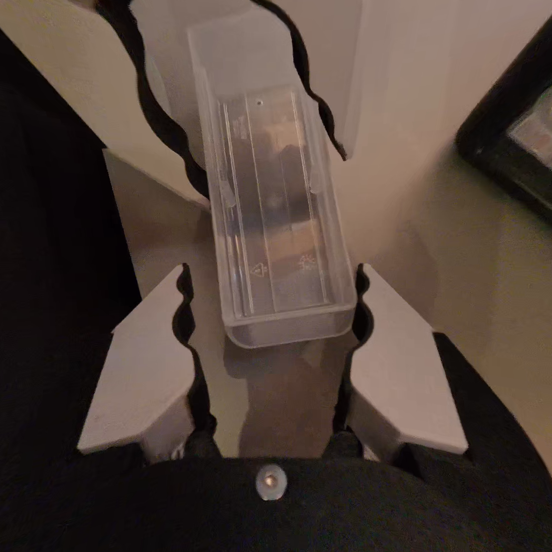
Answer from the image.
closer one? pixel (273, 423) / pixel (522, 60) pixel (522, 60)
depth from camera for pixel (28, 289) 171mm
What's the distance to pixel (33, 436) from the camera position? 59mm
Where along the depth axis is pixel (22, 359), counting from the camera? 164mm
